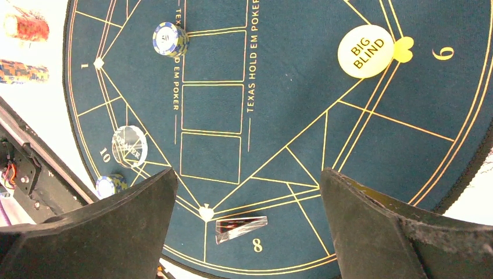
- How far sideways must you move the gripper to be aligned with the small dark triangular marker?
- 1.9 centimeters to the left
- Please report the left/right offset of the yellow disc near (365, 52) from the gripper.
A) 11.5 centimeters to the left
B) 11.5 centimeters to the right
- B
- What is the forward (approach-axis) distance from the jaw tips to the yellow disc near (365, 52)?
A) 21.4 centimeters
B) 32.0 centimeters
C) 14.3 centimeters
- C
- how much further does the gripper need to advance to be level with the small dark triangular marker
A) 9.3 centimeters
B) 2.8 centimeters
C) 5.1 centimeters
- B
